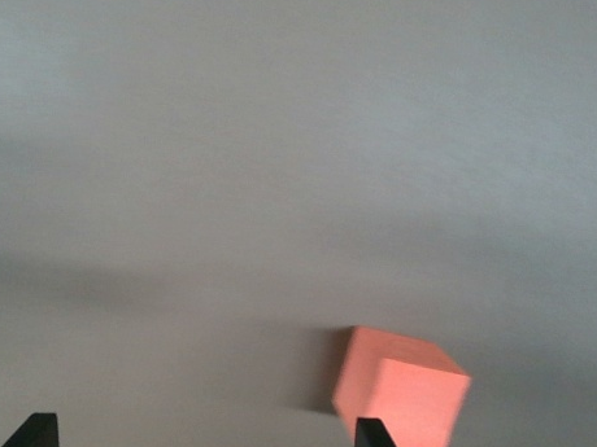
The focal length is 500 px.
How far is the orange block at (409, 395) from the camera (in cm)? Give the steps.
True size ~ 8.0 cm
Edge pixels: (341, 373), (458, 412)
Size in the image = sqrt((458 - 341)**2 + (412 - 373)**2) = 123 px
Distance = focal length * true size / size in the image = 500 * 8.0 / 123 = 32.5 cm
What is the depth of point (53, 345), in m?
0.358
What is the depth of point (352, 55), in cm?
32.5
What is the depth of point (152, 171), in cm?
33.6
